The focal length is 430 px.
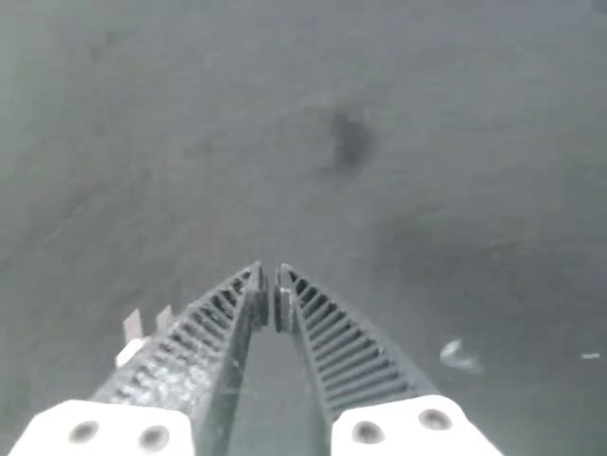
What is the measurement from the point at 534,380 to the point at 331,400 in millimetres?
118

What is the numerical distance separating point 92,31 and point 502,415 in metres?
0.270

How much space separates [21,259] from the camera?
0.689ft

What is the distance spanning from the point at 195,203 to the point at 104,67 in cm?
9.5

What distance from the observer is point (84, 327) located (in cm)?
19.7

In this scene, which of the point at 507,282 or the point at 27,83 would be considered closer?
the point at 507,282

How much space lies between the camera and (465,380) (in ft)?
0.552

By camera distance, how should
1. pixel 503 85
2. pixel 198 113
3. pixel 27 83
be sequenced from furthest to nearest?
pixel 27 83 > pixel 198 113 > pixel 503 85

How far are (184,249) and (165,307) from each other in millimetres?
27

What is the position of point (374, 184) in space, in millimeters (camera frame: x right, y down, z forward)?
(34, -17, 192)

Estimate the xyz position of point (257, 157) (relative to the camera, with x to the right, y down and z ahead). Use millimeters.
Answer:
(-19, -31, 204)

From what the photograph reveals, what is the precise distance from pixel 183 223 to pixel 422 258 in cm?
10.9

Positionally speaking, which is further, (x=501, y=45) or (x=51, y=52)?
(x=51, y=52)

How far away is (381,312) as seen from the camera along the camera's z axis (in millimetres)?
179

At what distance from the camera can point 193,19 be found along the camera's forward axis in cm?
22.8

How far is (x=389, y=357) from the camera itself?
0.300 feet

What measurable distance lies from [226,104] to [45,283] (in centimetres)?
12.1

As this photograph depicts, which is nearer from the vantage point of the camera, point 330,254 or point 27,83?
point 330,254

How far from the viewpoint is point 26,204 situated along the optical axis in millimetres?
217

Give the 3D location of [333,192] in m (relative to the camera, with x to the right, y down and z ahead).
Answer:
(0.016, -0.014, 0.194)

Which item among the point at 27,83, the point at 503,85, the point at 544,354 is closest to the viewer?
the point at 544,354

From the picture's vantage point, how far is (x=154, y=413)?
0.076 m

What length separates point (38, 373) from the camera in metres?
0.195
